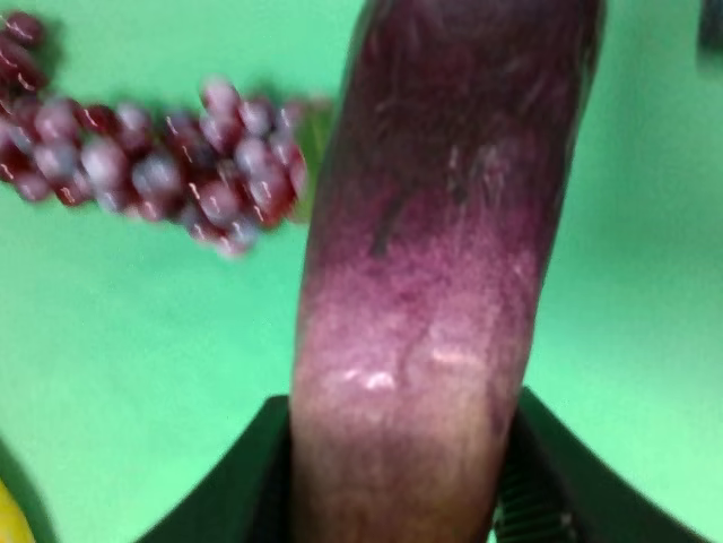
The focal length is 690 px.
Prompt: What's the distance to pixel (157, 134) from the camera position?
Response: 34.0 cm

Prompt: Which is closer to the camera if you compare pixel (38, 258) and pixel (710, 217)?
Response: pixel (710, 217)

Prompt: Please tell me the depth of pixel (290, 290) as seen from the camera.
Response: 35.7 cm

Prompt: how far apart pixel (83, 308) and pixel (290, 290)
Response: 11.7 cm

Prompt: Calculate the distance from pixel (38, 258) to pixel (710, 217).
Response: 35.0 cm

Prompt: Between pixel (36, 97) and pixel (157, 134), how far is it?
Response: 9.3 cm

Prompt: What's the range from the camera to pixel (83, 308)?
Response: 37.7 cm

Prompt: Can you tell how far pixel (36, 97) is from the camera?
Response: 38.1 cm

